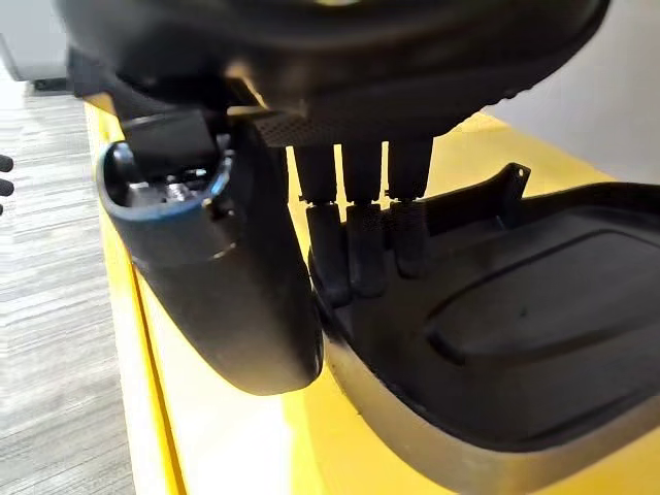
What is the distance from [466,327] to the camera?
0.13 metres

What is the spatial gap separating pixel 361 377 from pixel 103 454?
30.50 inches

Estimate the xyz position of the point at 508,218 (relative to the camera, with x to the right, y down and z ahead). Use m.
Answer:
(0.107, -0.023, 0.185)

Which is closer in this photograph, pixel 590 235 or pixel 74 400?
pixel 590 235

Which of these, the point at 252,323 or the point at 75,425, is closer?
the point at 252,323

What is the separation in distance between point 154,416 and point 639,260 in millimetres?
255

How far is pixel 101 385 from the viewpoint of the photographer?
711mm

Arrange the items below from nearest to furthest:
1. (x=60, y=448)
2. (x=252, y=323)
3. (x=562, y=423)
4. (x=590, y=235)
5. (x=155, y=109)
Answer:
1. (x=155, y=109)
2. (x=252, y=323)
3. (x=562, y=423)
4. (x=590, y=235)
5. (x=60, y=448)

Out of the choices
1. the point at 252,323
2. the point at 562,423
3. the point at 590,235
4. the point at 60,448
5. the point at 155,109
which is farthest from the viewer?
the point at 60,448

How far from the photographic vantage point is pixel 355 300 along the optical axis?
115 mm

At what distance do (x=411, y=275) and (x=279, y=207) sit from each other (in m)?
0.08

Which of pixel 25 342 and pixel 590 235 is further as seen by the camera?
pixel 25 342

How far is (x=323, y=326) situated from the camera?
0.324ft

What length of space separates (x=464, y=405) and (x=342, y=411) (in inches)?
2.61

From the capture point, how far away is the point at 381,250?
0.11m

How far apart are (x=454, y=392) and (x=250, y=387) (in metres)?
0.07

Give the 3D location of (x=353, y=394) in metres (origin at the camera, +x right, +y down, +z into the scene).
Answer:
(0.008, 0.043, 0.097)

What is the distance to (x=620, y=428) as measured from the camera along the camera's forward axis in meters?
0.08

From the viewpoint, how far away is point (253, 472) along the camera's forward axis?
0.13m

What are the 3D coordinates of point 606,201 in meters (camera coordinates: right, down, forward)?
(0.172, -0.034, 0.192)

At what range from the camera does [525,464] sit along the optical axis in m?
0.07

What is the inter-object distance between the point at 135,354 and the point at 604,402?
0.698 feet

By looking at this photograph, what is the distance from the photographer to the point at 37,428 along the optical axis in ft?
2.06
